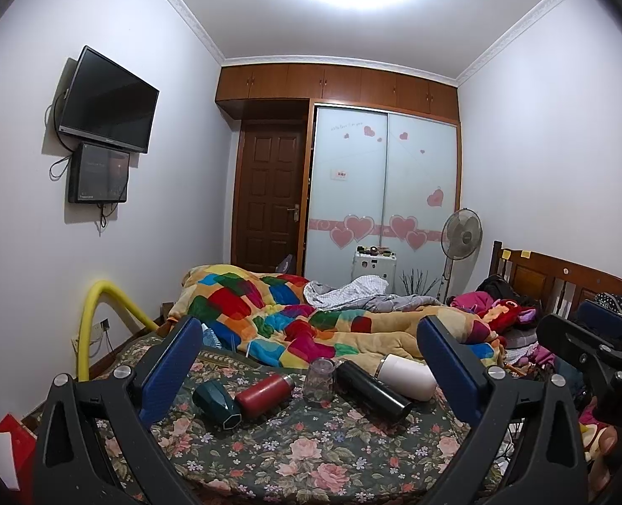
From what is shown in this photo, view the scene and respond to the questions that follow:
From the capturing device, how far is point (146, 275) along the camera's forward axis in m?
1.567

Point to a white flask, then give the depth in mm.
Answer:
(406,377), 484 mm

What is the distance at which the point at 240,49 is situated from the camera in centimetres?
194.9

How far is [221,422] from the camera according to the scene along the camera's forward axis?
369mm

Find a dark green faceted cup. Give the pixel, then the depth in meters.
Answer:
(217, 406), 0.387 meters

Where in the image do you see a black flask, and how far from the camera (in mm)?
[373, 391], 459 mm

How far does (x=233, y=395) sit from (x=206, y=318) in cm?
45.9

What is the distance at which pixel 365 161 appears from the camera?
7.604 feet

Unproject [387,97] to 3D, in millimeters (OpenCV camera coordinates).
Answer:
(769, -1554, 2162)

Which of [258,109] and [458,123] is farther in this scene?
[258,109]

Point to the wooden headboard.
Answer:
[560, 276]

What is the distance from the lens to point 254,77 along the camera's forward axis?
219.9 centimetres

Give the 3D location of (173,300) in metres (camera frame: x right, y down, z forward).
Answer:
(-1.185, 0.418, 1.969)

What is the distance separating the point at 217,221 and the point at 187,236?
728mm

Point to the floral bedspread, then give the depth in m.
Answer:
(309, 456), 0.346 m

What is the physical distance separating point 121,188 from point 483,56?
117.40 inches

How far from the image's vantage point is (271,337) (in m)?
0.964

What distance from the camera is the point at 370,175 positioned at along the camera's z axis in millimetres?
2335

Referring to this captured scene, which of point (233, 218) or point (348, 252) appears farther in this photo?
point (233, 218)

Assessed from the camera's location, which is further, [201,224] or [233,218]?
[233,218]

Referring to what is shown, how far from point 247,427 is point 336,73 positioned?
2.804 metres

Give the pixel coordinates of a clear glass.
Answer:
(319, 378)

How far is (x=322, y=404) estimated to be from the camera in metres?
0.484
